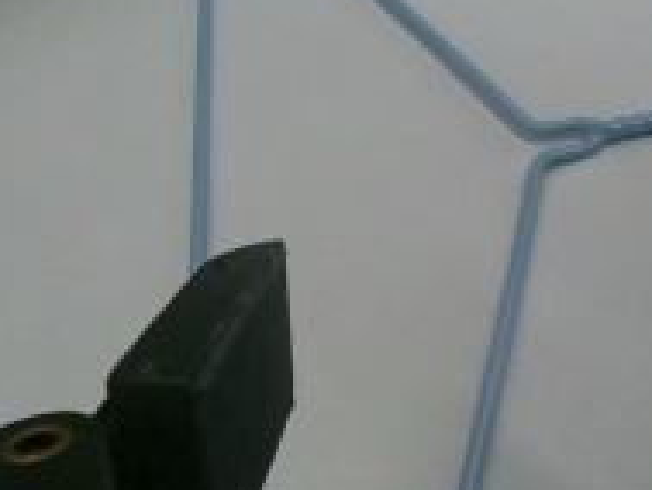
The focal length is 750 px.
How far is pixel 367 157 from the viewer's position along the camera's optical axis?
9.03 inches

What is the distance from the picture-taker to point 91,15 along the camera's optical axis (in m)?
0.306

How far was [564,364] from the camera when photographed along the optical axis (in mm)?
175

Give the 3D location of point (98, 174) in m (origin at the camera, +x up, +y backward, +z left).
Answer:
(0.023, -0.255, 0.071)

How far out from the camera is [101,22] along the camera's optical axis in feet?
0.989

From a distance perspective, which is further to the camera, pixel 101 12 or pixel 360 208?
pixel 101 12

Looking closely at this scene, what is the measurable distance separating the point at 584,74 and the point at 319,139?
0.280ft

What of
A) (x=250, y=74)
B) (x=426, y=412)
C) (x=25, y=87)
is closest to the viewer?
(x=426, y=412)

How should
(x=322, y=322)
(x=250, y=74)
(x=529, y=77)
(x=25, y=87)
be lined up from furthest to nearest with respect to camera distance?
(x=25, y=87), (x=250, y=74), (x=529, y=77), (x=322, y=322)

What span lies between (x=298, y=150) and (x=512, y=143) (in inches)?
2.62

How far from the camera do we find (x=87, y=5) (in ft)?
1.018

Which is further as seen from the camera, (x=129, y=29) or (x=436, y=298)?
(x=129, y=29)

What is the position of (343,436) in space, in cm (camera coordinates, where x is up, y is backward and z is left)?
(-4.6, -18.1, -0.5)

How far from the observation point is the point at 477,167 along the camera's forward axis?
0.216m

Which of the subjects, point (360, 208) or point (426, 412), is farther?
point (360, 208)

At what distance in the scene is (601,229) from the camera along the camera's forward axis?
0.633ft

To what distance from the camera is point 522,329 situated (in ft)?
0.601

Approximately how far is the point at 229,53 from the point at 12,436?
219 mm

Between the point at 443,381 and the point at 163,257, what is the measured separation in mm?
93

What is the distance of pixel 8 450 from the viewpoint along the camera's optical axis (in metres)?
0.069

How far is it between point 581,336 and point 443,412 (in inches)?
1.53

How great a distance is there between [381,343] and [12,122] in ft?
0.541

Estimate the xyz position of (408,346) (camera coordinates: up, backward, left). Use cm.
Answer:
(-2.6, -18.9, -2.1)
